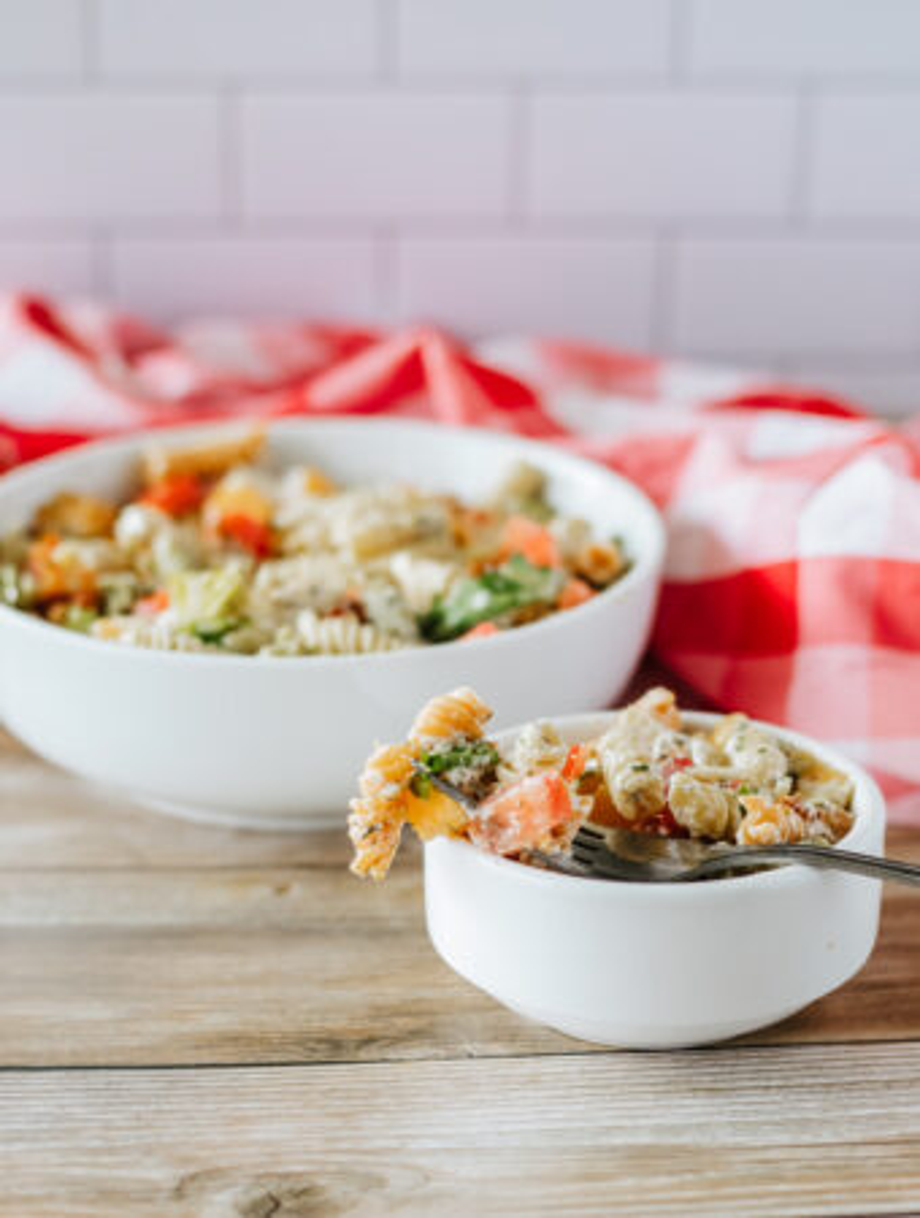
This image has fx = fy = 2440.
<question>Which is the closer of the two, pixel (x=147, y=713) or the small white bowl seen at (x=653, y=932)?</question>
<answer>That would be the small white bowl seen at (x=653, y=932).</answer>
<question>Kindly provide the distance between the small white bowl seen at (x=653, y=932) and pixel (x=188, y=1013). Answer in centimetres. Round it.</question>
<answer>I get 13 centimetres.</answer>
<question>Check if pixel (x=188, y=1013) is closer to camera than pixel (x=888, y=678).</question>
<answer>Yes.</answer>
